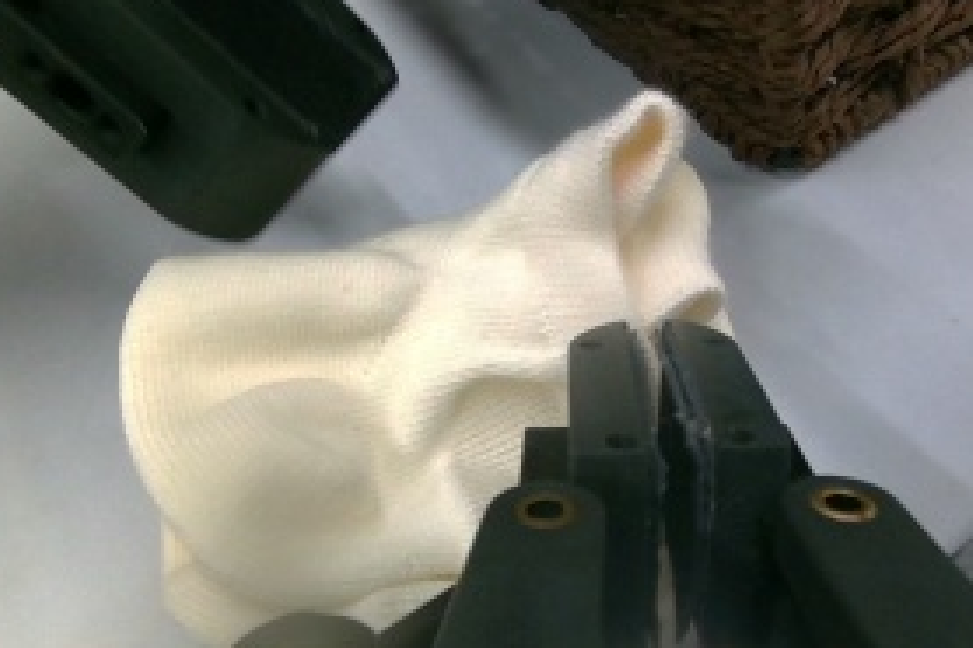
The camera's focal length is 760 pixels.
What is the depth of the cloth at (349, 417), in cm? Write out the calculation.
Real size ≈ 7.4 cm
Opposite edges: (150, 487), (718, 289)
Apparent size = sqrt((718 - 150)^2 + (487 - 289)^2) = 602 px
Distance from the camera = focal length * real size / apparent size = 760 * 7.4 / 602 = 9.3 cm
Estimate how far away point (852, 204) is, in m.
0.144
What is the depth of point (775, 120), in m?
0.137
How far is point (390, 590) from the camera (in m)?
0.094
